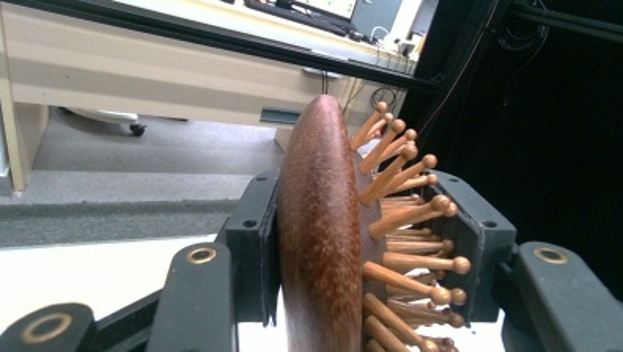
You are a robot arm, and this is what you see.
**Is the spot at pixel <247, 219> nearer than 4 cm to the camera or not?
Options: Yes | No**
No

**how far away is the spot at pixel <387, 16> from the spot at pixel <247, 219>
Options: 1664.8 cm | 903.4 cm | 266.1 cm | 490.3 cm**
490.3 cm

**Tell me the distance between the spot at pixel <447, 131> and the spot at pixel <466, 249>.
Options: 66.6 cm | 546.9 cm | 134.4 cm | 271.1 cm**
134.4 cm

